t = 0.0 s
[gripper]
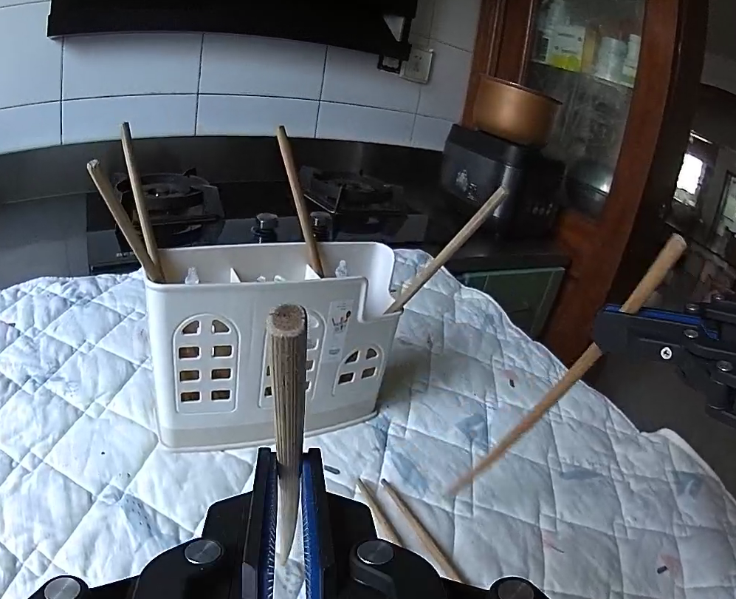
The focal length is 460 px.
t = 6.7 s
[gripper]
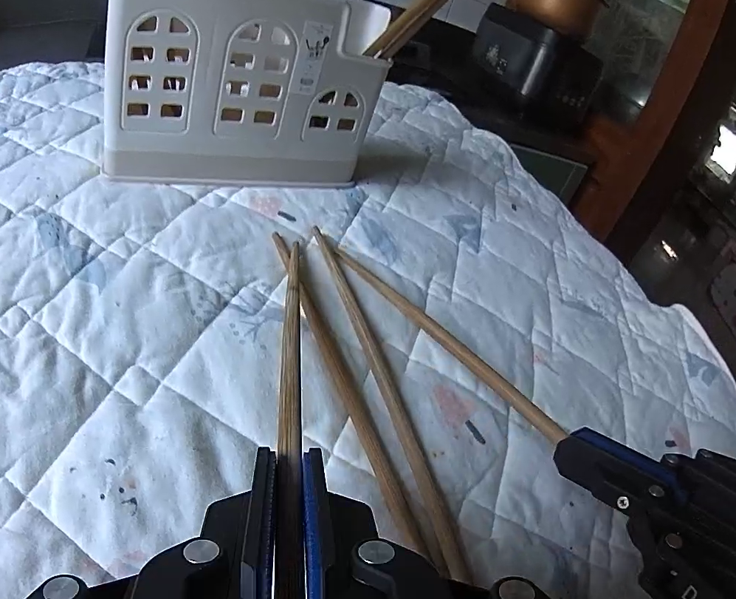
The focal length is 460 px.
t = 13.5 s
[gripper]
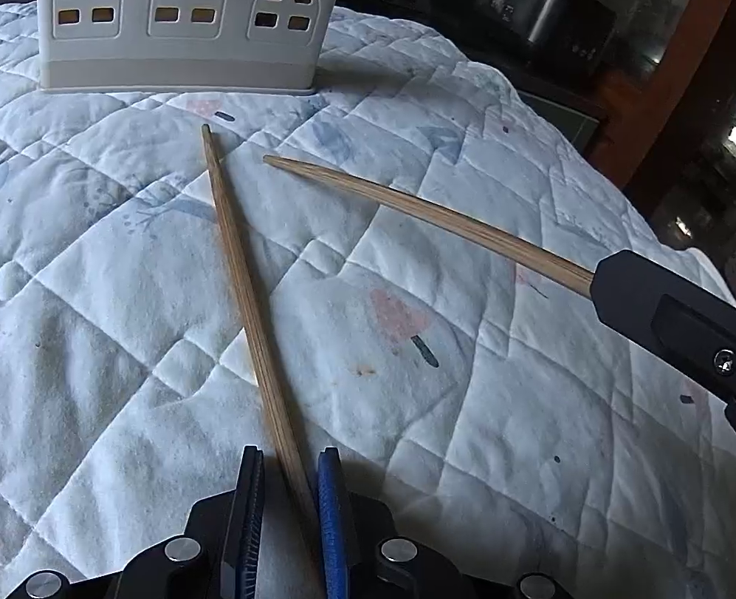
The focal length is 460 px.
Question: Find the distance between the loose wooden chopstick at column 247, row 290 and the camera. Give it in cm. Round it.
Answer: 16 cm

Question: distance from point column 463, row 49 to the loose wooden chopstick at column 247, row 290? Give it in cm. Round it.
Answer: 77 cm

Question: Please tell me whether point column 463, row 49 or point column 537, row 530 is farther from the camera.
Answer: Point column 463, row 49

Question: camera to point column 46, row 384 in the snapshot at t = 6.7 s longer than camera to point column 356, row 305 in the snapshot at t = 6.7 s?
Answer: No

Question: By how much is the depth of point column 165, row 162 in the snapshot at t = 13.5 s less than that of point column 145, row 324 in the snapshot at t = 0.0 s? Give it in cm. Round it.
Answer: 25 cm

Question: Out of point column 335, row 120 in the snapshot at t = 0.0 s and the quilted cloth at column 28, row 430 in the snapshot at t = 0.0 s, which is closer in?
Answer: The quilted cloth at column 28, row 430 in the snapshot at t = 0.0 s

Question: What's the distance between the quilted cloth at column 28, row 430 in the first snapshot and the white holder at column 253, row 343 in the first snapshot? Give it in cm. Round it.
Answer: 21 cm

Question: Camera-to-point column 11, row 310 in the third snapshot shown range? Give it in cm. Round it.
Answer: 12 cm

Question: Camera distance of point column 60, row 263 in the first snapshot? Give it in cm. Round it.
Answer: 59 cm

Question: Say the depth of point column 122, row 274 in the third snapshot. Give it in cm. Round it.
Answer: 15 cm

